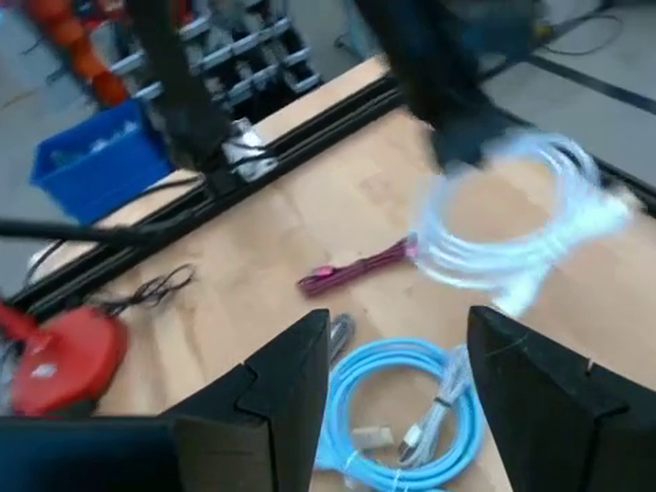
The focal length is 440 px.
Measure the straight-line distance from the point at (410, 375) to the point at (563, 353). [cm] 36.4
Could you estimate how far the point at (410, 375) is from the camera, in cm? 42.2
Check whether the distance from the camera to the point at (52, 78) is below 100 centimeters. No
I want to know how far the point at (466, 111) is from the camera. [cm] 29.7
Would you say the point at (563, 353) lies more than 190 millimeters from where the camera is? No
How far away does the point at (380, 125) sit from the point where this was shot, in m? 0.707
